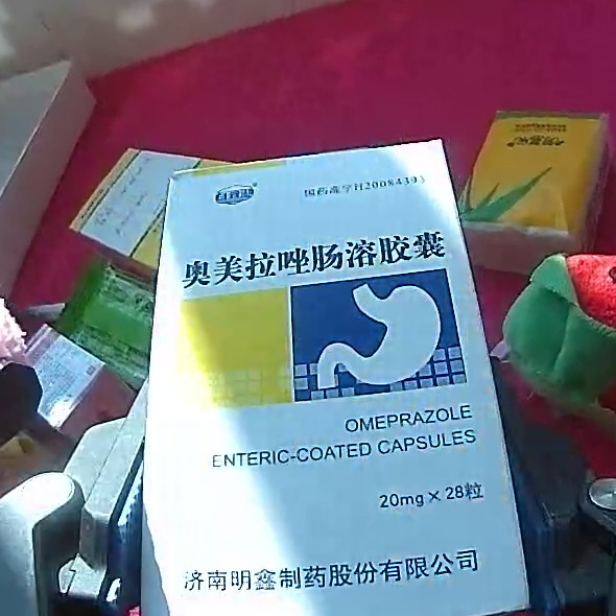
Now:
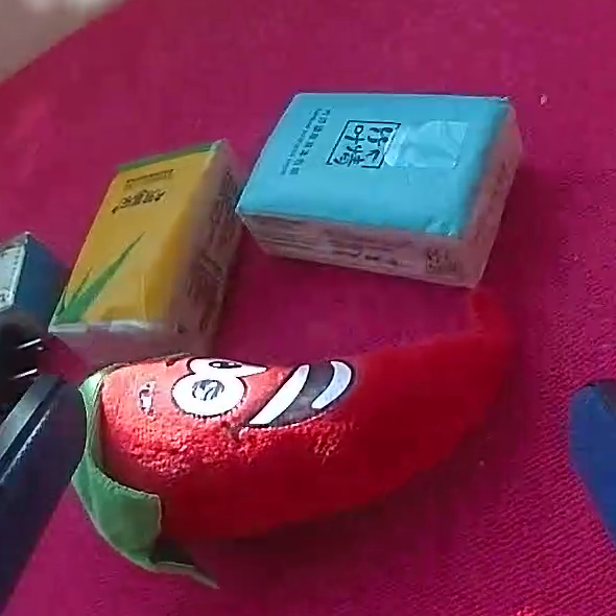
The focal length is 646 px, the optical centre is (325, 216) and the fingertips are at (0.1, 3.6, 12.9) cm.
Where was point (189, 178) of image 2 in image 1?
[584, 135]
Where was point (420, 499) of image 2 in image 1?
out of view
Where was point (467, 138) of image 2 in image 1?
out of view
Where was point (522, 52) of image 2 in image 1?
out of view
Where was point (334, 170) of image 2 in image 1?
out of view
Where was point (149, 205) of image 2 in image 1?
[550, 147]
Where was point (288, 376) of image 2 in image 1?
out of view
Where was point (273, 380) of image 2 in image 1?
out of view
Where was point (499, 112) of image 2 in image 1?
out of view
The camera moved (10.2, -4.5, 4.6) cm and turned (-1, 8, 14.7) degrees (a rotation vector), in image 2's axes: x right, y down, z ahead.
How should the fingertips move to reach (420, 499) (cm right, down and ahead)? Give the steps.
In image 1: out of view, so can't triangulate
Estimated depth ~ 14.2 cm
Right of the camera ~ 2.2 cm
Down from the camera ~ 6.7 cm
From the fingertips = (right, down, depth) - fingertips = (2.2, 6.7, 14.2) - (0.1, 3.6, 12.9) = (2.1, 3.1, 1.3) cm
Between the fingers? no
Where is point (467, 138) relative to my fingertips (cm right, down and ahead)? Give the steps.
In image 1: out of view, so can't triangulate
Estimated depth ~ 17.1 cm
Right of the camera = (x - centre x) * depth / focal length = (467 - 325) * 17.1 / 646 = 3.8 cm
Down from the camera = (y - centre y) * depth / focal length = (138 - 216) * 17.1 / 646 = -2.1 cm
From the fingertips = (right, down, depth) - fingertips = (3.8, -2.1, 17.1) - (0.1, 3.6, 12.9) = (3.7, -5.7, 4.2) cm
Between the fingers? no
